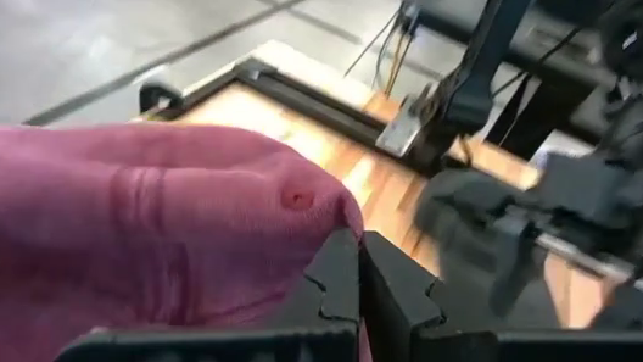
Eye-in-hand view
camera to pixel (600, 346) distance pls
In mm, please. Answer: 36mm.
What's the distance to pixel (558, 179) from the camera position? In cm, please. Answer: 24.8cm.
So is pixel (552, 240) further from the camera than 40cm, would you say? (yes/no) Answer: No.
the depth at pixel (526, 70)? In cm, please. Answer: 78.1cm.
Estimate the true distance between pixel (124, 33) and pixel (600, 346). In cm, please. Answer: 271.8cm.
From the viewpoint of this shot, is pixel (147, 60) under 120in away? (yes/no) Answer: Yes.
